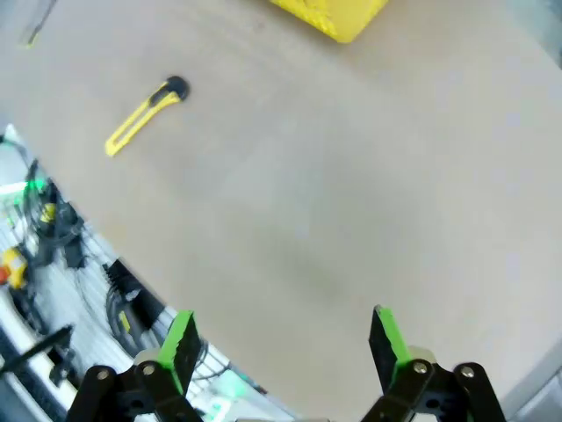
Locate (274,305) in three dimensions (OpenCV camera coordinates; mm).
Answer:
(-8, 105, 378)

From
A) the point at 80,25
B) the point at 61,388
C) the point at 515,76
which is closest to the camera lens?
the point at 515,76

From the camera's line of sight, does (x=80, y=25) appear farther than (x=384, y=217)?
Yes

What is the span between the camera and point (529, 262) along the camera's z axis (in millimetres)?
311

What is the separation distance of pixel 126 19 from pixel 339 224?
1.331 ft

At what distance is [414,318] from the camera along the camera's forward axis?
1.143ft

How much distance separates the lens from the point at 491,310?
32.8 centimetres

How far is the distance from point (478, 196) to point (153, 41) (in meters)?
0.446

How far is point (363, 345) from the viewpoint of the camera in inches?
14.35

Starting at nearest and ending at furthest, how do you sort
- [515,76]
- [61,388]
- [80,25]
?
[515,76]
[80,25]
[61,388]

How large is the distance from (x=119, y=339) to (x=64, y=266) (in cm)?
21.8

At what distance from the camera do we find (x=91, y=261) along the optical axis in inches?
23.51

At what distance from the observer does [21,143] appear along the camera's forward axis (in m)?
0.592

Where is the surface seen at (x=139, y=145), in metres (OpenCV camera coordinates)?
(-0.185, -0.095, 0.378)

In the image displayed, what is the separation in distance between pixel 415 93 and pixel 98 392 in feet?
1.189

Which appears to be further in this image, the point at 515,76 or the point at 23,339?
the point at 23,339

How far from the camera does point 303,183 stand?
348mm

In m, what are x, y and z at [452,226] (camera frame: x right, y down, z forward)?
(0.194, 0.008, 0.325)

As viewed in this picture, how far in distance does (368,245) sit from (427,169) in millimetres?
108

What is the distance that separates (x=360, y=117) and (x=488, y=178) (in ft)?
0.543

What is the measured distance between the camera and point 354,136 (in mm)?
329

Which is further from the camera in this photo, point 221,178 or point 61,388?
point 61,388

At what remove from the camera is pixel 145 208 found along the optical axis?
390 mm
